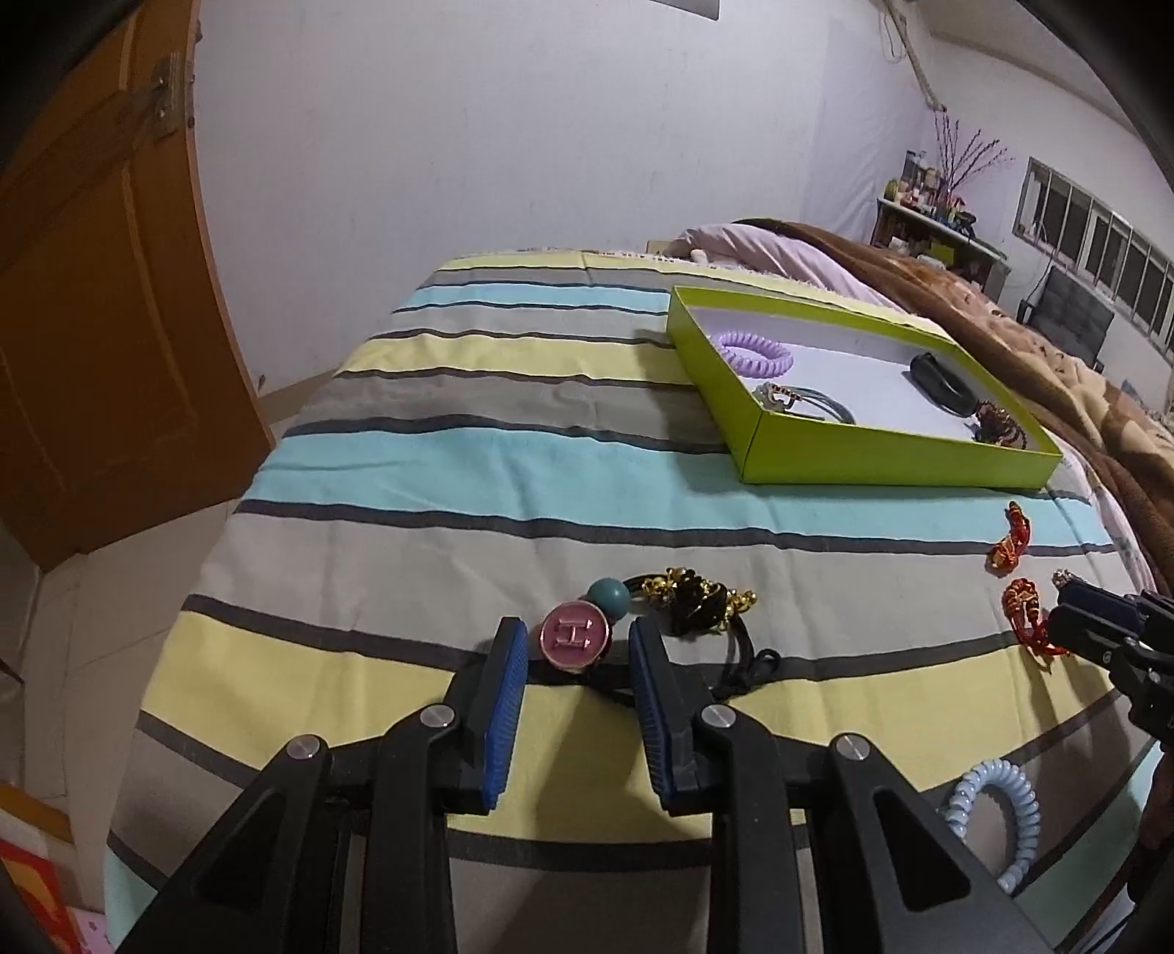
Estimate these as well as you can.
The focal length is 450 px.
The camera defines the axes x right, y down, z forward. What's the position of the pink button relative to it in inches?
-0.1, 1.3, 4.8

